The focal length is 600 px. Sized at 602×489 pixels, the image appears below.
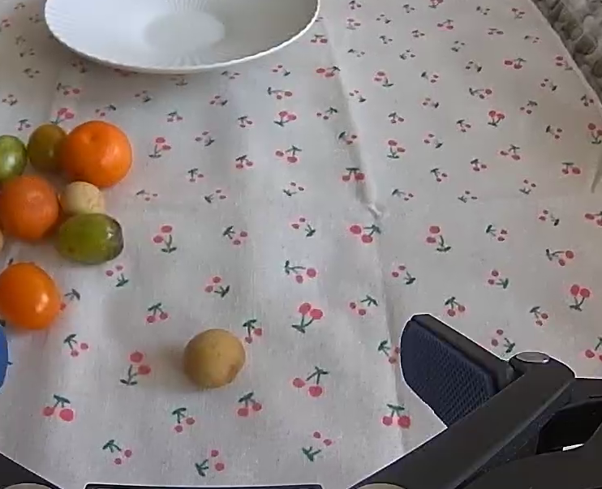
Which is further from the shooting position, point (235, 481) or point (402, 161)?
point (402, 161)

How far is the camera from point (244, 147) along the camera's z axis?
378 millimetres

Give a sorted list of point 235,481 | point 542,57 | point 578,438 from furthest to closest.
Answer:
point 542,57
point 235,481
point 578,438

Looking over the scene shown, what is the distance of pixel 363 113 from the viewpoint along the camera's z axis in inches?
16.24

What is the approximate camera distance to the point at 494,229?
0.35 meters

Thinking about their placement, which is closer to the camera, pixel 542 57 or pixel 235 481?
pixel 235 481

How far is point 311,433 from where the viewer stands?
26.3cm

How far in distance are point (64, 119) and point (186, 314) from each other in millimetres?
179

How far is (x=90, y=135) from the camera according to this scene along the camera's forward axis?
0.33 m

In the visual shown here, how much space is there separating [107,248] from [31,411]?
0.309ft

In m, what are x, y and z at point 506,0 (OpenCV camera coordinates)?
(0.197, -0.217, 0.504)

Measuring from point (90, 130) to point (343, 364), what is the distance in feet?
0.64

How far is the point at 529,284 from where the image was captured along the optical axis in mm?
323

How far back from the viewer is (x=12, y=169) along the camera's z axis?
1.085 ft

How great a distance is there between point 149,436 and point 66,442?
0.04 meters

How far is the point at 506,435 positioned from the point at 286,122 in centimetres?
34.6

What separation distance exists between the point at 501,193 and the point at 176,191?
0.660 ft

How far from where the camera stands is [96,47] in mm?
404

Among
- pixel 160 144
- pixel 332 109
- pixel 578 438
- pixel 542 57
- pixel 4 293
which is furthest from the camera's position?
pixel 542 57

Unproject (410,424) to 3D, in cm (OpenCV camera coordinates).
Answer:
(5.2, 8.3, 27.0)

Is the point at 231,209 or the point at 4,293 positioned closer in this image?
the point at 4,293

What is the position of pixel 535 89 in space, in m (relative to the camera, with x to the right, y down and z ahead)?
(0.182, -0.112, 0.428)

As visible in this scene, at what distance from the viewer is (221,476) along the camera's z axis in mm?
246
